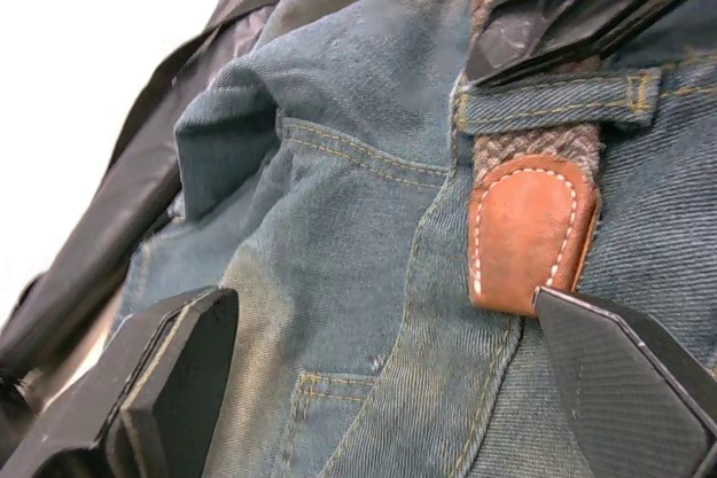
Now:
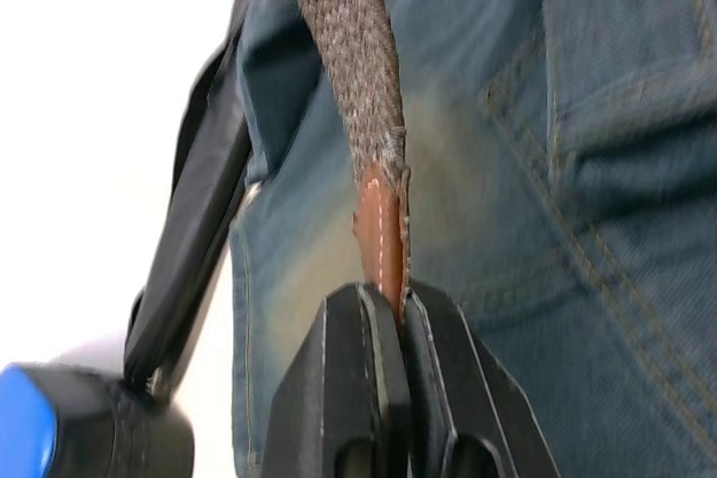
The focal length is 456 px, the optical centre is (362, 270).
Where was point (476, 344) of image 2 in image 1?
on the gripper
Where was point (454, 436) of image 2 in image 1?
on the gripper
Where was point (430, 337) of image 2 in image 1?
on the gripper
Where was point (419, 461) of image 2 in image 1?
on the gripper
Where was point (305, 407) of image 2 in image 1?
on the gripper
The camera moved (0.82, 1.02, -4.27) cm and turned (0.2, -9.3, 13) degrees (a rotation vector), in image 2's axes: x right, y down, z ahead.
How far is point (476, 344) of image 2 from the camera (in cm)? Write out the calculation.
Match in image 1: it moves with the camera, so can't triangulate
Depth by eye: about 7.0 cm
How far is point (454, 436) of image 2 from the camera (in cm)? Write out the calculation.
Match in image 1: it moves with the camera, so can't triangulate
Depth by eye: about 5.8 cm
